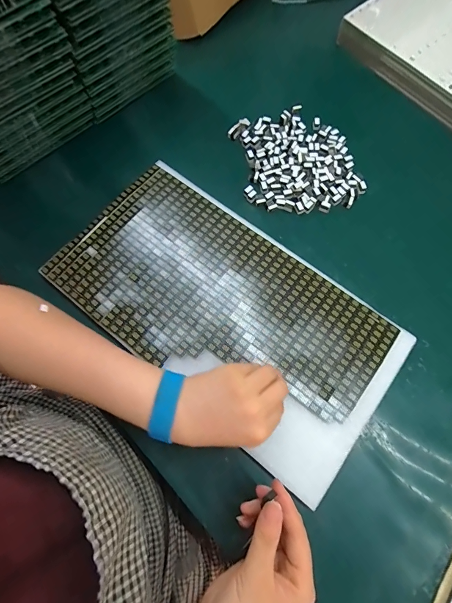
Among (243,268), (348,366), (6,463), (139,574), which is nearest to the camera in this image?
(6,463)

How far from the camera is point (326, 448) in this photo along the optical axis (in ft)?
1.04

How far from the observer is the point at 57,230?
0.53 m

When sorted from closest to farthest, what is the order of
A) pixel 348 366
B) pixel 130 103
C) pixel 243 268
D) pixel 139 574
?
pixel 139 574
pixel 348 366
pixel 243 268
pixel 130 103

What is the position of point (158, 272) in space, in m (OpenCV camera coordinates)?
(-0.079, -0.034, 0.373)

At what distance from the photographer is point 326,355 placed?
34.2cm

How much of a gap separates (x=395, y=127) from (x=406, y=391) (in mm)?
386

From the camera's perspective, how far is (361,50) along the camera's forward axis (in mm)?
489

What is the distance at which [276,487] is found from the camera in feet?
0.88

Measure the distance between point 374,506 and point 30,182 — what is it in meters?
0.57

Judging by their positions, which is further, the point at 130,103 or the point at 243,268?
the point at 130,103

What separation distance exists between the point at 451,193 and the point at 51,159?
55.0 cm

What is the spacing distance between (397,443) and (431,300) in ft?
0.57

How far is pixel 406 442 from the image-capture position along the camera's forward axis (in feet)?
1.08

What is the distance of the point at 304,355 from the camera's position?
13.49 inches

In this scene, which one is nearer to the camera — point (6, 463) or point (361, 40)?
point (6, 463)

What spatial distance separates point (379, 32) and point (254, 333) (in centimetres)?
48.5

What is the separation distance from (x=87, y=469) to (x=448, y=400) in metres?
0.35

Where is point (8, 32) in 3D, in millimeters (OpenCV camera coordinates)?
(-206, -255, 302)

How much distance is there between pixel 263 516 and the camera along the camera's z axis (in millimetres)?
248

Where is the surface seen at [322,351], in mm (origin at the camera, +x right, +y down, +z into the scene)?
(104, 54, 344)

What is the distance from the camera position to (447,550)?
29.7 cm

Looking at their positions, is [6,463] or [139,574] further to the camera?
[139,574]
